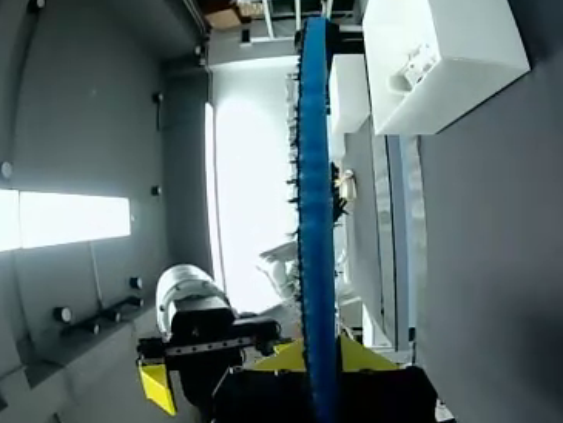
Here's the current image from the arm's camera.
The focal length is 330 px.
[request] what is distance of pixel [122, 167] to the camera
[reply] 3.80 metres.
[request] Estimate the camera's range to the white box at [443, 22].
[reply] 0.30 metres.
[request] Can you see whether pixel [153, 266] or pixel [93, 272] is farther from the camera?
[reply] Pixel [153, 266].
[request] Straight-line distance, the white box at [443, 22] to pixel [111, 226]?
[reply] 2.37 metres.
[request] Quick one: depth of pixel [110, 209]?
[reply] 2.14 metres.
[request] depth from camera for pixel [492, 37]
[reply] 0.30 metres.
